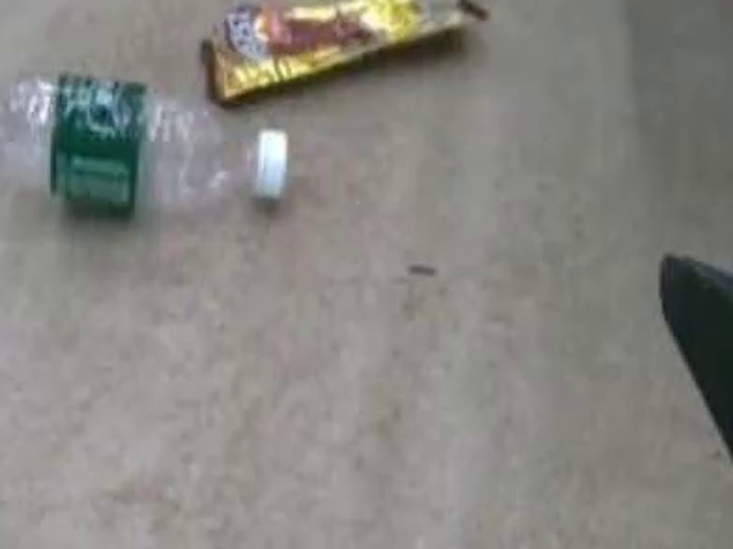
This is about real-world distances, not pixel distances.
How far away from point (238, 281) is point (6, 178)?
17.0 cm

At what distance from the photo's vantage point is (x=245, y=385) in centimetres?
50.6

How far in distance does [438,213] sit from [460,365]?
3.69 inches

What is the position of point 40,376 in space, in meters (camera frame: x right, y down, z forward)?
(-0.182, 0.043, 0.495)

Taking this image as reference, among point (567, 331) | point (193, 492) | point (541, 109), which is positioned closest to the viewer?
point (193, 492)

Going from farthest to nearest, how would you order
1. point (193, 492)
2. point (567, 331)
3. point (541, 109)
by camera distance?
point (541, 109), point (567, 331), point (193, 492)

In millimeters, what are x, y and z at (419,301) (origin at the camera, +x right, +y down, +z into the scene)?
(29, 11, 552)

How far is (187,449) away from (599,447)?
0.702 feet

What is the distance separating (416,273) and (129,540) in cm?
21.0

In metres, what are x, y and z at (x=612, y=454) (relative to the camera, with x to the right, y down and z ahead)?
(0.124, 0.069, 0.504)

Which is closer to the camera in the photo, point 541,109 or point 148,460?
point 148,460

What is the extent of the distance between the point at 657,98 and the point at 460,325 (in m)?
0.229

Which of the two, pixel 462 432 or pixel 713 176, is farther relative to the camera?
pixel 713 176

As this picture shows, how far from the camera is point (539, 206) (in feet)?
1.987

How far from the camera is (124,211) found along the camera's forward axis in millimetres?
573

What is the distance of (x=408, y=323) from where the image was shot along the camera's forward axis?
1.779 ft

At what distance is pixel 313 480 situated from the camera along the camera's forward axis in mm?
477

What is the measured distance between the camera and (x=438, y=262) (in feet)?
1.873

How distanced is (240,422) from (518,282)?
0.182 meters

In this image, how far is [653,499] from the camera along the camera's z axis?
0.491 meters

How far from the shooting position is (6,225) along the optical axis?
0.558 meters

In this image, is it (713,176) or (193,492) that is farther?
(713,176)

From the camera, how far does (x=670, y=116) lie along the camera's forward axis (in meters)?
0.667
